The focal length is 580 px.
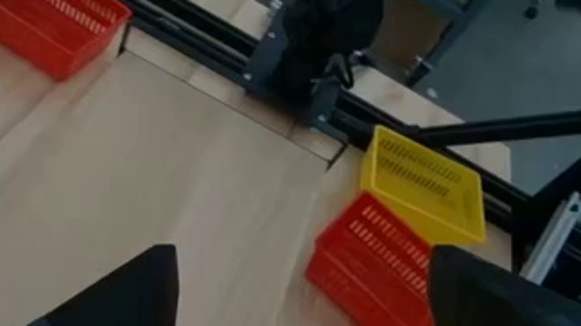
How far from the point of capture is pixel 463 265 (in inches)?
3.76

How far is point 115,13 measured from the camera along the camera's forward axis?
2.172 ft

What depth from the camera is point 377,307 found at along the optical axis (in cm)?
57.2

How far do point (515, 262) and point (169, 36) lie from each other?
1.761 feet

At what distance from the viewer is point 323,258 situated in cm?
58.1

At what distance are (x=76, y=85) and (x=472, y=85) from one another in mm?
2470

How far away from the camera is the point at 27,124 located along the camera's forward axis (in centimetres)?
56.6

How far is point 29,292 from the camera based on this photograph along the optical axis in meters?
0.323

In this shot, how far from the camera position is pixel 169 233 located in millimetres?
388

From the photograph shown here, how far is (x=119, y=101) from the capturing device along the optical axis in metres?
0.440

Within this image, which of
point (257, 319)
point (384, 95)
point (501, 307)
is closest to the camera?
point (501, 307)

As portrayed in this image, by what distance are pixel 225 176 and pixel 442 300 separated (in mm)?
347

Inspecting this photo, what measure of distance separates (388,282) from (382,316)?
0.126 ft

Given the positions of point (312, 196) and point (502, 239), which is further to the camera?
point (502, 239)

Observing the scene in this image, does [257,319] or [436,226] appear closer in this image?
[257,319]

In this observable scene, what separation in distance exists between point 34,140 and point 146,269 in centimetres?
52.4

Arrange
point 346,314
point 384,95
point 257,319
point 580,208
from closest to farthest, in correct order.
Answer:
1. point 257,319
2. point 346,314
3. point 580,208
4. point 384,95

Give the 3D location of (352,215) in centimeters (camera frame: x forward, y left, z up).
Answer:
(62.7, -6.5, -5.7)

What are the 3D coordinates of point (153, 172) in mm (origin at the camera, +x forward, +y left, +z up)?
(413, 99, -7)

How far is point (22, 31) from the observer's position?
0.593m

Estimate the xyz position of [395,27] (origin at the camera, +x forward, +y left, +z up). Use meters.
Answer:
(2.535, -0.448, 0.581)

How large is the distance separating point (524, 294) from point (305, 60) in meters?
0.637

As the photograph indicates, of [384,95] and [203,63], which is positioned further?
[384,95]
